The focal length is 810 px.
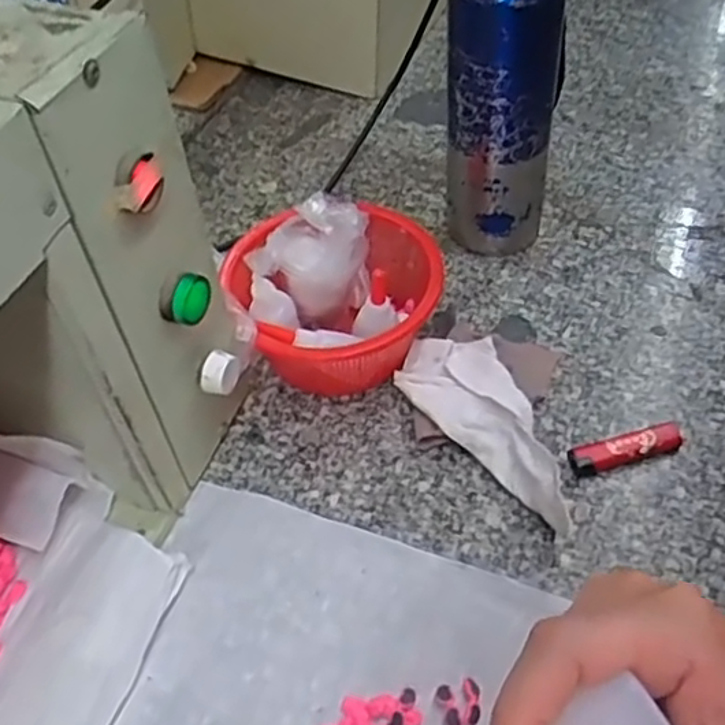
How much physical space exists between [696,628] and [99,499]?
0.379 metres

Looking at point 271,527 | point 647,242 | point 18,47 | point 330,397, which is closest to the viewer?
point 18,47

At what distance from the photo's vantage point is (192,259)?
45.7 centimetres

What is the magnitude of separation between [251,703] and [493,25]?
428 millimetres

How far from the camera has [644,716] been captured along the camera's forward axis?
21.8cm

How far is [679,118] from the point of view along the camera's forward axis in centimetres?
76.2

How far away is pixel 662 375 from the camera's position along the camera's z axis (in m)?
0.568

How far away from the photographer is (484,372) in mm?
555

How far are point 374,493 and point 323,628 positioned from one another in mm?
90

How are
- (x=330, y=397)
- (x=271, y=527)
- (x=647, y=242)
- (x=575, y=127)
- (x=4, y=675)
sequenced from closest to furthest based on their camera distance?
(x=4, y=675) → (x=271, y=527) → (x=330, y=397) → (x=647, y=242) → (x=575, y=127)

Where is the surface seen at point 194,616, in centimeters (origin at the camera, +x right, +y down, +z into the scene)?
(-9.4, 14.4, 48.5)

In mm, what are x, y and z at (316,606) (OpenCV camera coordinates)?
(-25, 140, 484)

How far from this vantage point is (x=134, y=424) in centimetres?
45.0

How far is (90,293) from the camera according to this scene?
0.386m

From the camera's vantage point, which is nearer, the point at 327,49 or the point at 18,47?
the point at 18,47

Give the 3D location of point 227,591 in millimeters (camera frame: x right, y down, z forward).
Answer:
(-77, 132, 492)

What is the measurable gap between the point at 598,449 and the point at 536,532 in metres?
0.071

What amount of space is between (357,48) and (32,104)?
21.08 inches

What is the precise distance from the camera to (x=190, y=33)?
0.852 meters

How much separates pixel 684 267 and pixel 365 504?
32.5 centimetres

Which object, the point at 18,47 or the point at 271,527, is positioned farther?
the point at 271,527

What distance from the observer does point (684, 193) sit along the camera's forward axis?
69.4 centimetres
